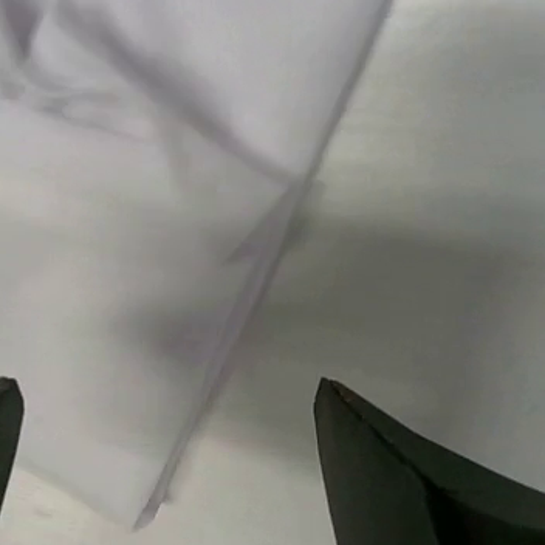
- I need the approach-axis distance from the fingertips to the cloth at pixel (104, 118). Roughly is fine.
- 9cm
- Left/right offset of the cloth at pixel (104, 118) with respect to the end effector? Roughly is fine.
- left: 2cm
